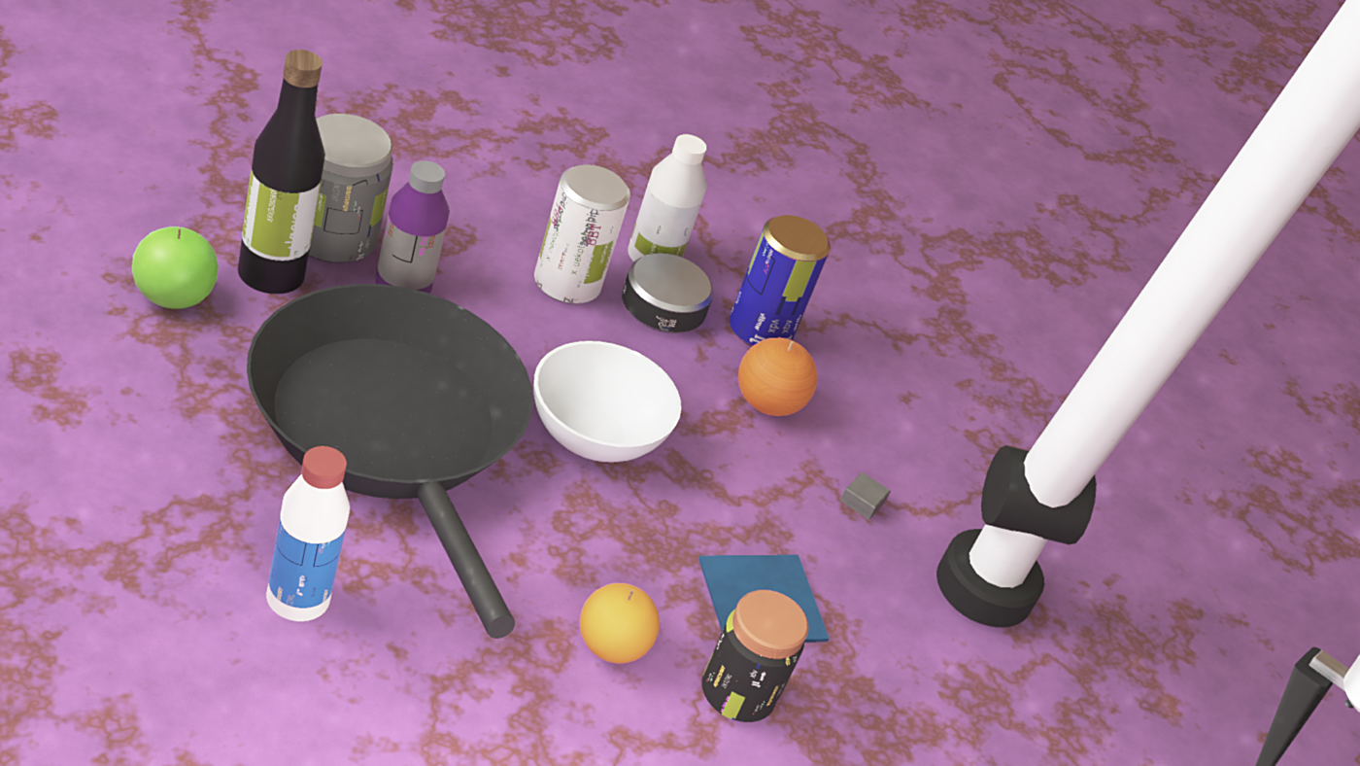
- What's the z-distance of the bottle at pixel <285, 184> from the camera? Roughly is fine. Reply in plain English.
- The camera is 5 feet from the bottle at pixel <285, 184>.
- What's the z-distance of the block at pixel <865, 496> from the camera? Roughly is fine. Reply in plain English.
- The camera is 5 feet from the block at pixel <865, 496>.
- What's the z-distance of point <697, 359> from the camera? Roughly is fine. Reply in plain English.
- The camera is 6 feet from point <697, 359>.
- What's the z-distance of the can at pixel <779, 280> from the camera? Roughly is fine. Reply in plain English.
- The camera is 5 feet from the can at pixel <779, 280>.
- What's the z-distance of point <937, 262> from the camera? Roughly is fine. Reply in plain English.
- The camera is 6 feet from point <937, 262>.
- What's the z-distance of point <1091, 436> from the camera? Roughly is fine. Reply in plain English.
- The camera is 5 feet from point <1091, 436>.
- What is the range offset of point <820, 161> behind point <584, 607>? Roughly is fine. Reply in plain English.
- Looks like 2 feet.
